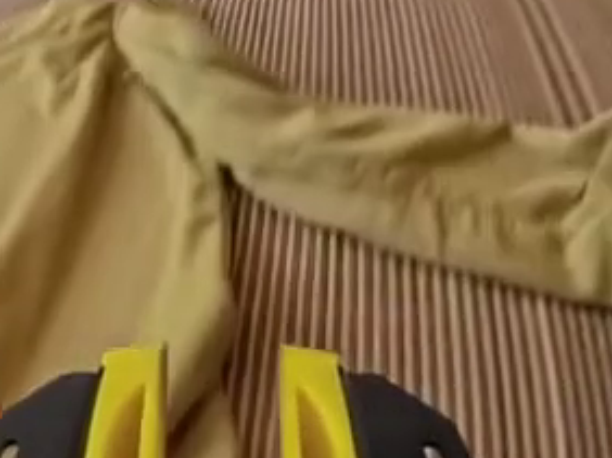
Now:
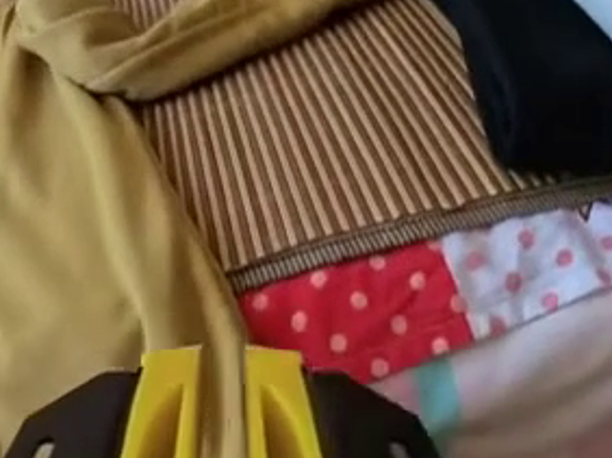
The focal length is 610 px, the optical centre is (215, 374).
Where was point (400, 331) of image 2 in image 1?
out of view
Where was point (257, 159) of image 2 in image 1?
out of view
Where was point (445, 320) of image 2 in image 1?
out of view
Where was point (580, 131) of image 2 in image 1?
out of view
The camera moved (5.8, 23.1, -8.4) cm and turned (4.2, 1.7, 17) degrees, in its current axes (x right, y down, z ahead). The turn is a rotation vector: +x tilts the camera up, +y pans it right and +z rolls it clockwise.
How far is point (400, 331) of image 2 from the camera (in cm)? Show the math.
Match in image 1: out of view, so can't triangulate
Depth ≈ 28.2 cm
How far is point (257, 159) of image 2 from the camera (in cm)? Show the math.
Match in image 1: out of view, so can't triangulate
Depth ≈ 35.4 cm
